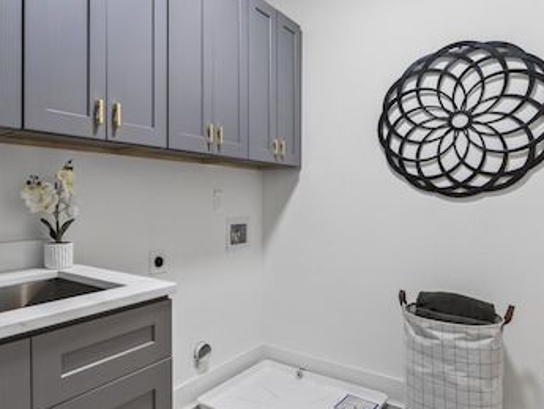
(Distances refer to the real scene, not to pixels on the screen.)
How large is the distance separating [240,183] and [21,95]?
1.70m

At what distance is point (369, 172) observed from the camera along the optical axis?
2.56 metres

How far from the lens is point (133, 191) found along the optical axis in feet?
6.30

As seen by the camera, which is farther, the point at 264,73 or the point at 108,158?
the point at 264,73

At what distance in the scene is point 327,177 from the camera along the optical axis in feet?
8.83

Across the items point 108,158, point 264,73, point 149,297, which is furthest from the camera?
point 264,73

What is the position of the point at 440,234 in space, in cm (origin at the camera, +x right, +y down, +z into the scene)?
(86, 16, 239)

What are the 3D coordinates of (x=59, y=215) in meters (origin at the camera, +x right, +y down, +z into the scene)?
(-0.84, 0.04, 1.48)

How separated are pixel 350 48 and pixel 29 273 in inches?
85.9

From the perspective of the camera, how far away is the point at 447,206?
2.37 m

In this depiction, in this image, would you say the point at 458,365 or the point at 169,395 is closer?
the point at 169,395

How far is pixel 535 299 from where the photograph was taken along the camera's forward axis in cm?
220

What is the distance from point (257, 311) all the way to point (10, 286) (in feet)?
6.11

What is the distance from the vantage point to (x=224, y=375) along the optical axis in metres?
2.51

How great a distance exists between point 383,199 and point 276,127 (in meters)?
0.75

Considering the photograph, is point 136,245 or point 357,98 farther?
point 357,98

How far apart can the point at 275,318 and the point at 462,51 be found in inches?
75.1

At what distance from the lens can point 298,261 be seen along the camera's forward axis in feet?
9.17

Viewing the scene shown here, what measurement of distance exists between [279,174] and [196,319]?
3.73 ft

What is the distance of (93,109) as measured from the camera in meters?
1.32

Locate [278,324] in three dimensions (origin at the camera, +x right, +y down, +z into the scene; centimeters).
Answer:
(1, 82, 286)

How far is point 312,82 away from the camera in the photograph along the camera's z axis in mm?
2726

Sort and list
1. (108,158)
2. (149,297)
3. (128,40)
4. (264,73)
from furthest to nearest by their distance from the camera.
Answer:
(264,73)
(108,158)
(128,40)
(149,297)
